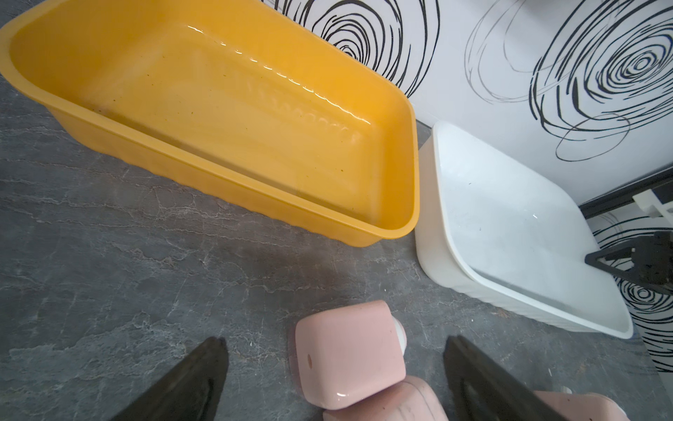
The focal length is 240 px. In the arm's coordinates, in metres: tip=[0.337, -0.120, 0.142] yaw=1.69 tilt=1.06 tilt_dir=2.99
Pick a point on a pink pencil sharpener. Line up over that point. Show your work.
Pink pencil sharpener: pixel (346, 364)
Where the gripper would land: (267, 352)
Offset right in the image ≈ 0.035 m
Offset up in the image ≈ -0.007 m
Image right, in the arm's axes = (cos(yaw), sin(yaw)) = (cos(1.69), sin(1.69)) = (-0.119, 0.993)
Image up, in the arm's axes = (-sin(yaw), cos(yaw)) = (-0.993, -0.119)
Move = offset right × image right + offset up × image up = 0.035 × (-0.119, 0.993) + (-0.007) × (-0.993, -0.119) = (0.003, 0.036) m
Target = tip + move = (0.337, -0.120) + (0.003, 0.036) = (0.340, -0.084) m
Distance to move = √(0.003² + 0.036²) = 0.036 m
Lined up before moving (within 0.02 m)? 0.036 ≥ 0.02, so no
